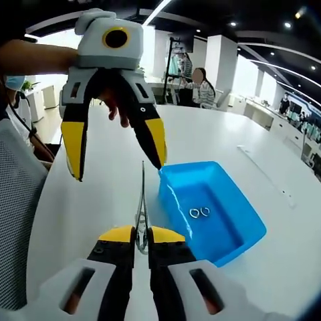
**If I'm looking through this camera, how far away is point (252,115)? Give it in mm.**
2667mm

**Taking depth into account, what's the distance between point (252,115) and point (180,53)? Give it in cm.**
223.2cm

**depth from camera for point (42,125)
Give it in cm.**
197.9cm

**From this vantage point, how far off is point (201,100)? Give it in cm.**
201.2cm

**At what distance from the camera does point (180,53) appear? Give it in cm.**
147.3cm

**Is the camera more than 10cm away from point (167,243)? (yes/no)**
no

